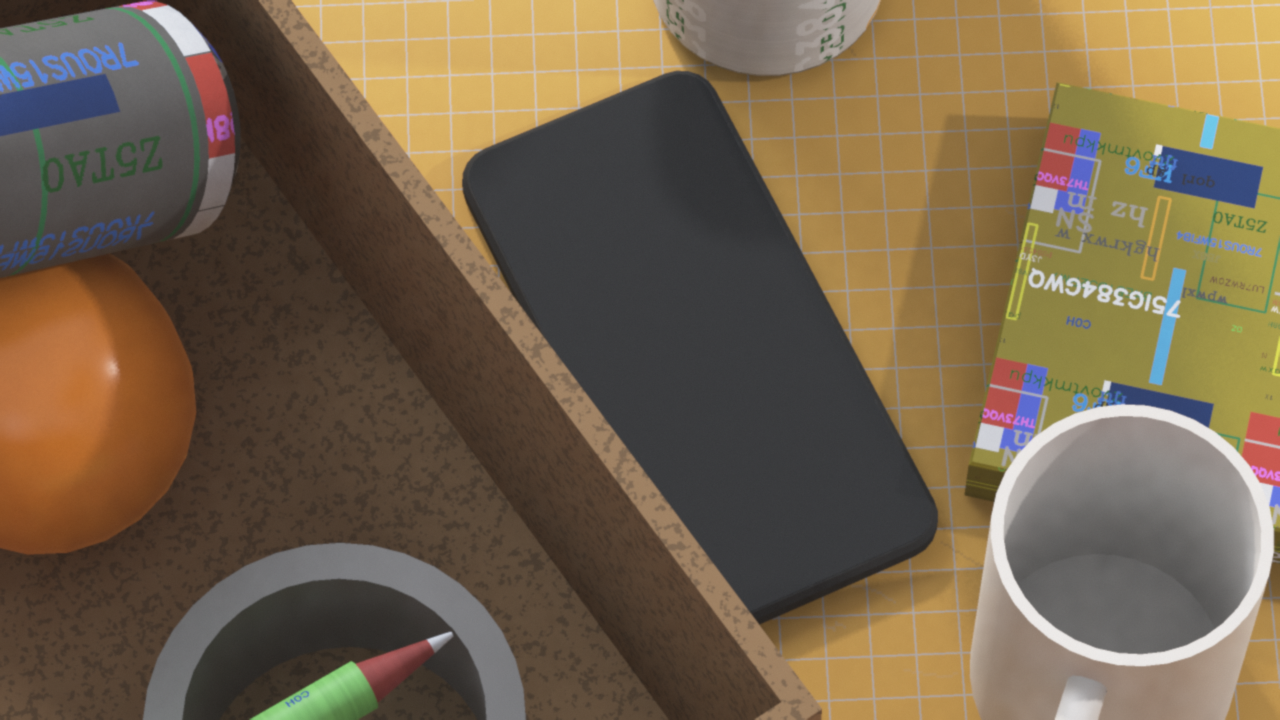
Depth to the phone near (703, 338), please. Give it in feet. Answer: Somewhere near 4.2 feet.
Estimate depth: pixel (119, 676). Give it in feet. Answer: Looks like 4.1 feet.
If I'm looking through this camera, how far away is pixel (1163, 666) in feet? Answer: 3.8 feet from the camera.
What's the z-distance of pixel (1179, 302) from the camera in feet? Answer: 4.2 feet, roughly.
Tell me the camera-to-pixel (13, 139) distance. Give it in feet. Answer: Its depth is about 3.8 feet.
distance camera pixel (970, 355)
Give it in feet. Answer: 4.3 feet or so.
